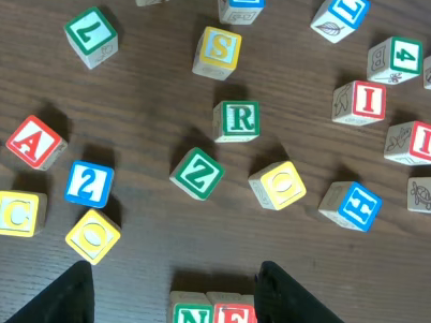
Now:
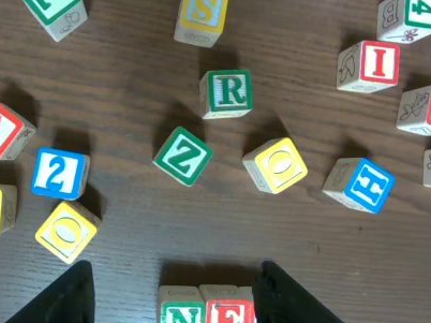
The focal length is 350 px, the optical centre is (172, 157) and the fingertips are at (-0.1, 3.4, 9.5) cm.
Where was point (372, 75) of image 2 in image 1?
[363, 110]
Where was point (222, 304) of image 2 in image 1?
[228, 307]
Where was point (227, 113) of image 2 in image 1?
[237, 137]
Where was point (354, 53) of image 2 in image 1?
[347, 90]
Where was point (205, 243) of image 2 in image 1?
[213, 253]
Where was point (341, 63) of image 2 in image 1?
[336, 99]
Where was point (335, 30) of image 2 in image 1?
[330, 70]
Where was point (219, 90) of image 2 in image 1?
[231, 117]
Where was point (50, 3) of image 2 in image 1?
[90, 37]
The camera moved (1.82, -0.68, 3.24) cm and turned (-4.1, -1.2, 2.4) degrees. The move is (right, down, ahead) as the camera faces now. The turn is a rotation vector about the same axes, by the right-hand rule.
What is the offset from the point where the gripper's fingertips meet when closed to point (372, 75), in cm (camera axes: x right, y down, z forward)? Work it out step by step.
Match in image 1: (363, 110)
Lens distortion: small
With the camera's turn undone = (363, 110) rotated by (4.1, 1.2, -2.4) degrees = (373, 75)
Disparity in x = 373 - 372 = 1 px, too small to triangulate
Estimated depth ~ 24.7 cm
Right of the camera ~ 14.3 cm
Down from the camera ~ -5.9 cm
Offset = (right, down, depth) - fingertips = (14.3, -5.9, 24.7) - (-0.1, 3.4, 9.5) = (14.4, -9.3, 15.2) cm
Would the fingertips close on that exact spot? no
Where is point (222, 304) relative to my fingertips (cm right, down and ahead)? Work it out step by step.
Match in image 1: (228, 307)
Lens distortion: small
With the camera's turn undone = (228, 307) rotated by (4.1, 1.2, -2.4) degrees = (239, 276)
Disparity in y = 276 - 304 = -28 px
Pixels from centre = 276 - 157 = 119 px
Depth = (focal length * move down - pixels from centre * move ahead) / disparity = (350 * (-0.68) - 119 * 3.24) / (-28) = (-238 - 385.56) / (-28) = -623.56 / (-28) = 22.3 cm
Right of the camera = (x - centre x) * depth / focal length = (222 - 172) * 22.3 / 350 = 3.2 cm
Down from the camera = (y - centre y) * depth / focal length = (304 - 157) * 22.3 / 350 = 9.4 cm
Offset = (right, down, depth) - fingertips = (3.2, 9.4, 22.3) - (-0.1, 3.4, 9.5) = (3.3, 6.0, 12.8) cm
Would the fingertips close on that exact spot? no
